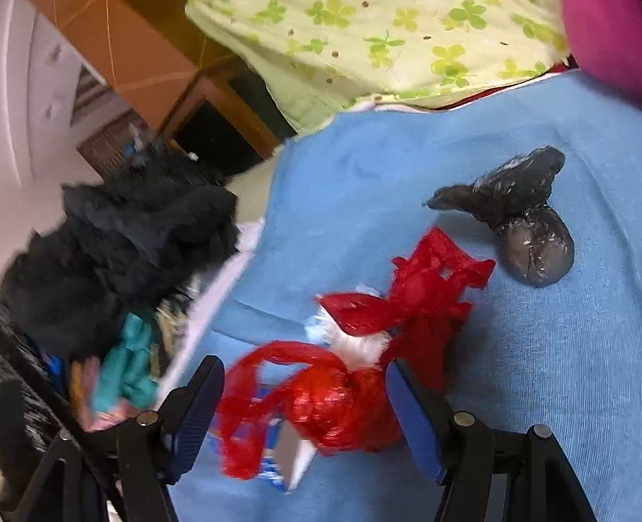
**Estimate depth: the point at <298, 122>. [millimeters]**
944

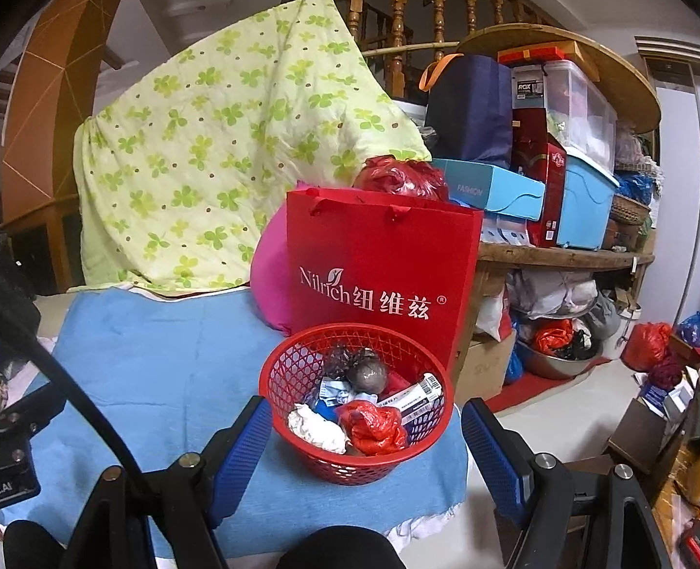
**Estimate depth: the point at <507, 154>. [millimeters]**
727

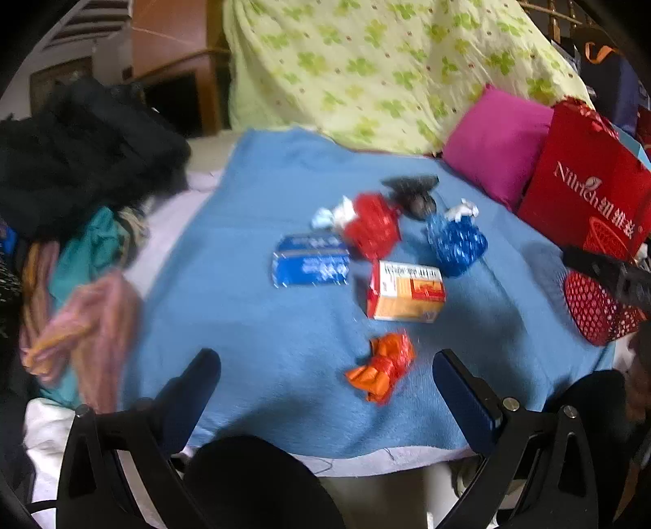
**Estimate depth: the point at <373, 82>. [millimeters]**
785

